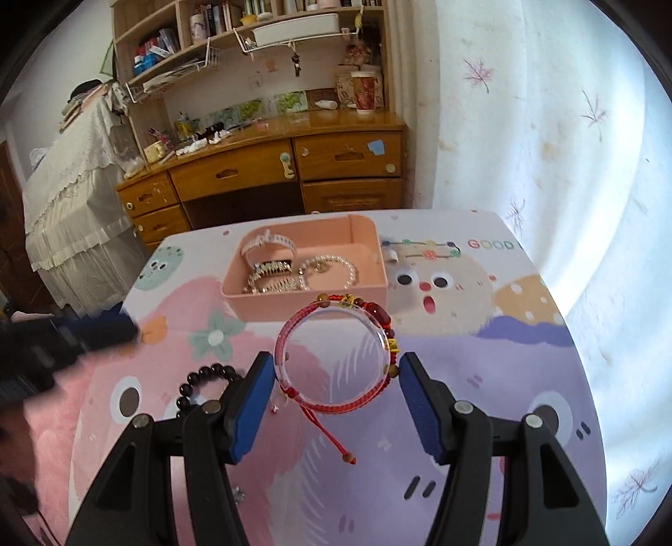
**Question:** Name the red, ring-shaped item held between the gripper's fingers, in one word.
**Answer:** bracelet

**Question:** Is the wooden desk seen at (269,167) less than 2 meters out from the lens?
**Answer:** yep

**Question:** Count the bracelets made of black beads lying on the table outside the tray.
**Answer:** There is one black beaded bracelet on the table.

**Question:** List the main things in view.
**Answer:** bracelets, pink tray, table, wooden desk, shelves, curtain, gripper

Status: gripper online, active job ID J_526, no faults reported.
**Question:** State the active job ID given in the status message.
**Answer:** J_526

